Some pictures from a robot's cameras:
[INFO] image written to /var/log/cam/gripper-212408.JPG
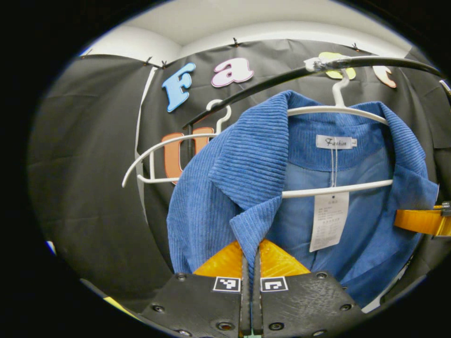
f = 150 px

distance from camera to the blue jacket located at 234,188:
11.3 centimeters
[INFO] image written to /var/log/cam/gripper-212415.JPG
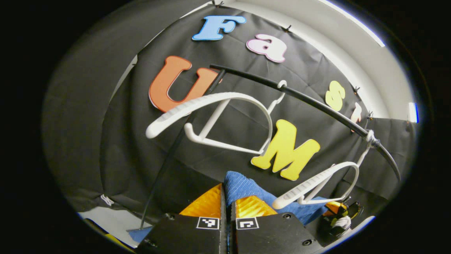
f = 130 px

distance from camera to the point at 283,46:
51.8 centimeters
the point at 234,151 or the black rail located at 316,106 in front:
The black rail located at 316,106
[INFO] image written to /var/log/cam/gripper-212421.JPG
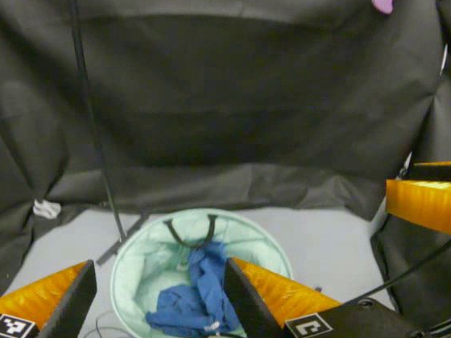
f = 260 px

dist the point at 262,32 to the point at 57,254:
121.9 centimeters
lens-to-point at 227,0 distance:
51.9 centimeters
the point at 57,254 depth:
89.1 centimeters
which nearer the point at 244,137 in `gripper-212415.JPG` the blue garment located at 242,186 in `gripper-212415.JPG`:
The blue garment located at 242,186 in `gripper-212415.JPG`
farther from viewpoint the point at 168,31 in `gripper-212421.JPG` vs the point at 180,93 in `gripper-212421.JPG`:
The point at 180,93 in `gripper-212421.JPG`
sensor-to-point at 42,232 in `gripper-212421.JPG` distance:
93.3 centimeters
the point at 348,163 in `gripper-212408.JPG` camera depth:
12.9 centimeters
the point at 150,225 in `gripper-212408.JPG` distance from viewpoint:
79.3 centimeters
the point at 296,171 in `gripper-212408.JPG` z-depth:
14.5 centimeters
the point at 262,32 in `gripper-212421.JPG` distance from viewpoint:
59.9 centimeters
